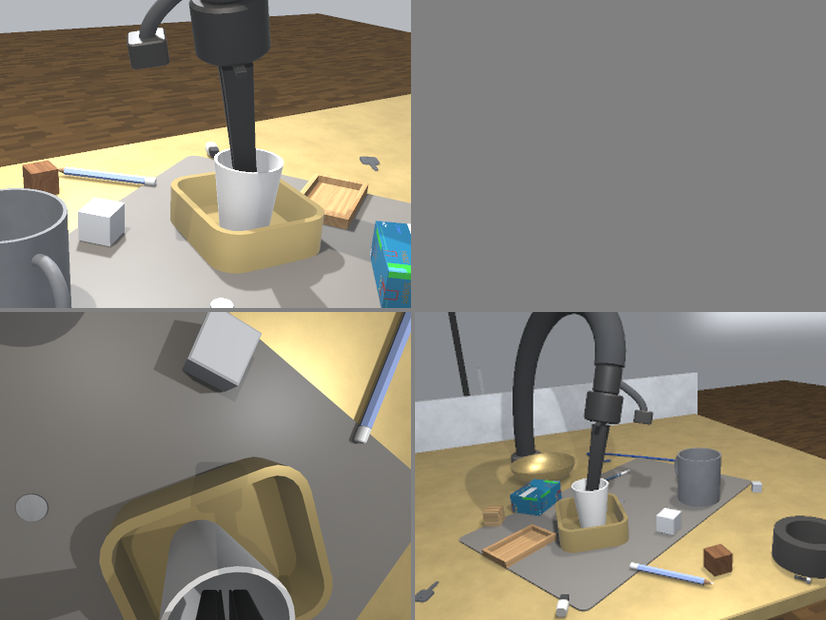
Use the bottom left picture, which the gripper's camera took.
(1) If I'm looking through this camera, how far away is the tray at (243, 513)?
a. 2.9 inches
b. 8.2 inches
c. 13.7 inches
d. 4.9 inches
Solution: b
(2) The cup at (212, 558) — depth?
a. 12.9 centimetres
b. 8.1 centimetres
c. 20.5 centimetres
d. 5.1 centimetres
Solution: a
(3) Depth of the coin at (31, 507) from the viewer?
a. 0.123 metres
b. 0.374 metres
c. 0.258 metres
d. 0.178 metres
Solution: d
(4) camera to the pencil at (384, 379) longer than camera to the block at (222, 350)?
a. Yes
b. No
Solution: a
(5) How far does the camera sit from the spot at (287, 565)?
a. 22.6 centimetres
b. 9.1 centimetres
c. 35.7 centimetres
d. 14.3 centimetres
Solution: a
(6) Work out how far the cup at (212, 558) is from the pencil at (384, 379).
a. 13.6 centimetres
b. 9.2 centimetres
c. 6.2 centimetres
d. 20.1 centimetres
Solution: d
